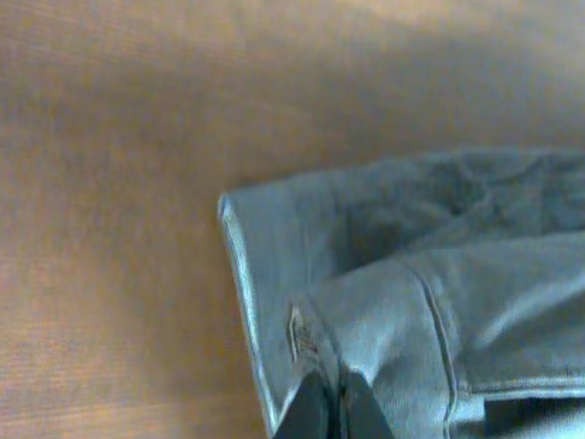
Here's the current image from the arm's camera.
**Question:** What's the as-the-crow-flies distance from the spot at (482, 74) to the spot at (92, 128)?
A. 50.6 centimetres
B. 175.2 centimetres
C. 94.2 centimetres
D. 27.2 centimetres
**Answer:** D. 27.2 centimetres

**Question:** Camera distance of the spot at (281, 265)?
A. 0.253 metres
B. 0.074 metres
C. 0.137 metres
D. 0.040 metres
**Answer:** A. 0.253 metres

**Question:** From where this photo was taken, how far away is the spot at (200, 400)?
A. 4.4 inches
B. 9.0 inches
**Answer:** B. 9.0 inches

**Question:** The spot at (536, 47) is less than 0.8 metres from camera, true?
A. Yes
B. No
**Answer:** A. Yes

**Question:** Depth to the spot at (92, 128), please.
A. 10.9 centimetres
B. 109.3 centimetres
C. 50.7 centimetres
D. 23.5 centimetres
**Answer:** D. 23.5 centimetres

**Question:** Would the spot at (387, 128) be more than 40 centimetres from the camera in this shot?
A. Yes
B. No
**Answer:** B. No

